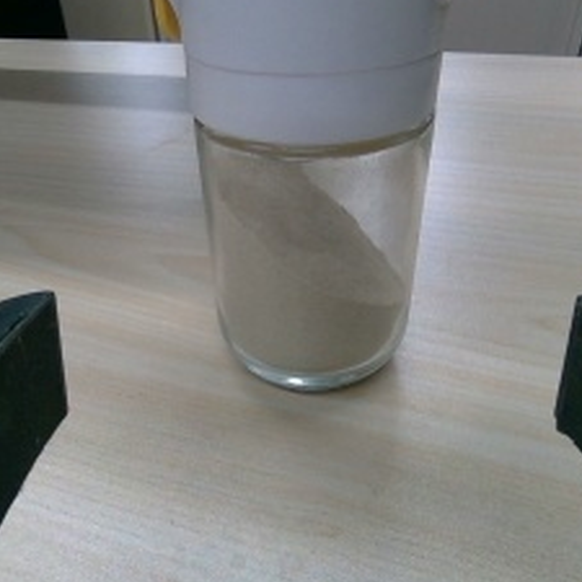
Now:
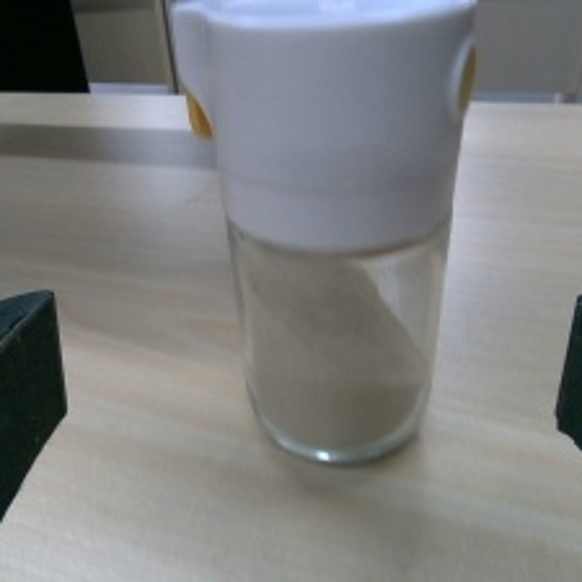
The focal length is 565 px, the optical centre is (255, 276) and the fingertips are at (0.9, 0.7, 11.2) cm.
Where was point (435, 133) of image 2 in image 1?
[420, 11]
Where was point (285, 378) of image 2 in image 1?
[256, 296]
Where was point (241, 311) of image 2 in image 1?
[211, 227]
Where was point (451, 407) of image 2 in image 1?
[429, 338]
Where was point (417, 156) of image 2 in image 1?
[399, 35]
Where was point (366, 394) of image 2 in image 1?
[340, 312]
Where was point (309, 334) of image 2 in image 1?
[280, 243]
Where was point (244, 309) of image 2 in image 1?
[213, 221]
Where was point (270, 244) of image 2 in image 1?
[240, 141]
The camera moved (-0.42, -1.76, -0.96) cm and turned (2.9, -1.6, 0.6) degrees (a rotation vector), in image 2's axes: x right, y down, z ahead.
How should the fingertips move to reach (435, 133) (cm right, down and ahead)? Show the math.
Same point in image 1: (420, 11)
Lens distortion: small
With the camera's turn undone = (420, 11) rotated by (-2.9, 1.6, -0.6) degrees = (431, 41)
Parallax in y = 41 − 133 = -92 px
Pixels from centre = 41 − 276 = -235 px
Depth = (focal length × move down − pixels from centre × move ahead) / parallax = (565 × (-1.76) − (-235) × (-0.96)) / (-92) = (-994.4 − 225.6) / (-92) = -1220 / (-92) = 13.3 cm
Right of the camera = (x − centre x) × depth / focal length = (435 − 255) × 13.3 / 565 = 4.2 cm
Down from the camera = (y − centre y) × depth / focal length = (133 − 276) × 13.3 / 565 = -3.4 cm
From the fingertips = (right, down, depth) − fingertips = (4.2, -3.4, 13.3) − (0.9, 0.7, 11.2) = (3.3, -4.1, 2.1) cm
Would the fingertips close on that exact spot? no
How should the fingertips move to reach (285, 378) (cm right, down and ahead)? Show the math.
Same point in image 1: (256, 296)
Lens distortion: small
With the camera's turn undone = (256, 296) rotated by (-2.9, 1.6, -0.6) degrees = (272, 325)
Parallax in y = 325 − 378 = -53 px
Pixels from centre = 325 − 276 = 49 px
Depth = (focal length × move down − pixels from centre × move ahead) / parallax = (565 × (-1.76) − 49 × (-0.96)) / (-53) = (-994.4 − (-47.04)) / (-53) = -947.36 / (-53) = 17.9 cm
Right of the camera = (x − centre x) × depth / focal length = (285 − 255) × 17.9 / 565 = 1.0 cm
Down from the camera = (y − centre y) × depth / focal length = (378 − 276) × 17.9 / 565 = 3.2 cm
From the fingertips = (right, down, depth) − fingertips = (1.0, 3.2, 17.9) − (0.9, 0.7, 11.2) = (0.1, 2.5, 6.7) cm
Would the fingertips close on that exact spot? no
